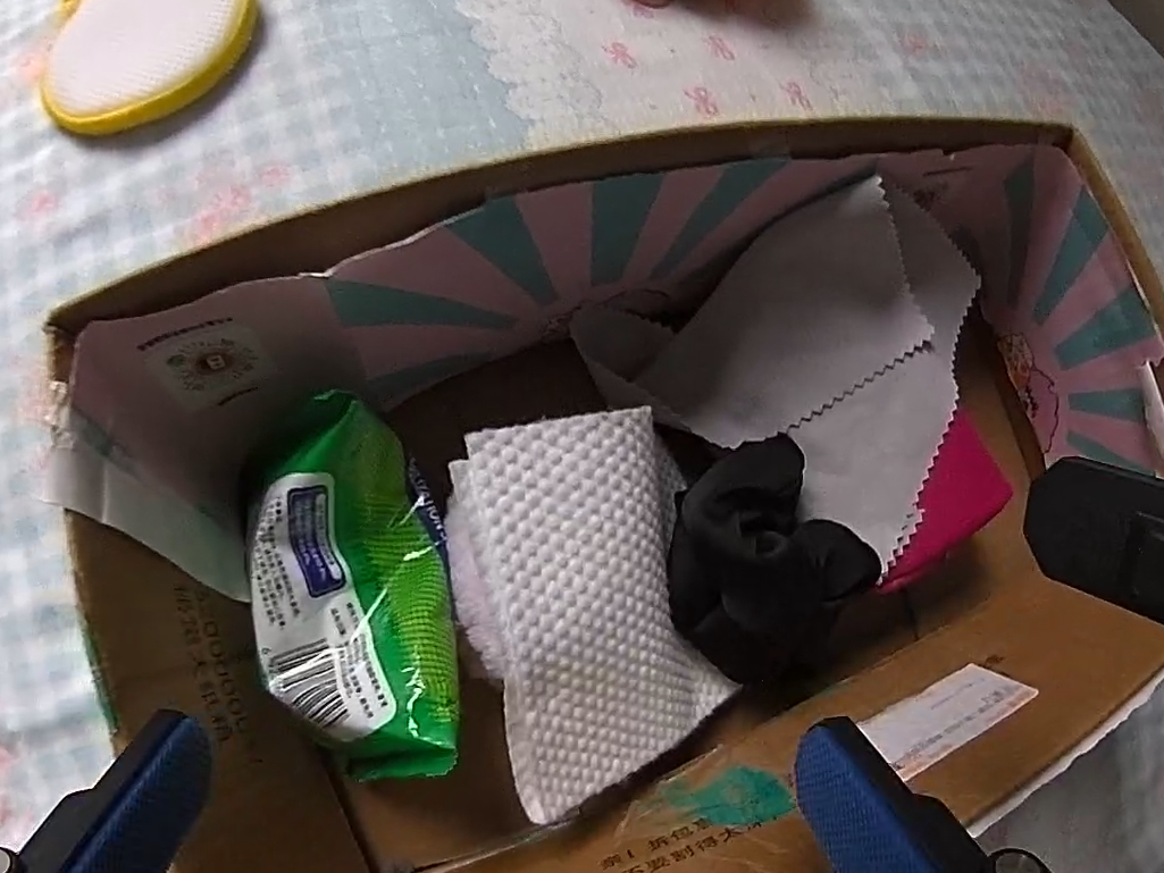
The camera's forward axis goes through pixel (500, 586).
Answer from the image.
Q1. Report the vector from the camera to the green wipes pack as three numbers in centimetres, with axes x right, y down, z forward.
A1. (-4.1, 0.2, 17.4)

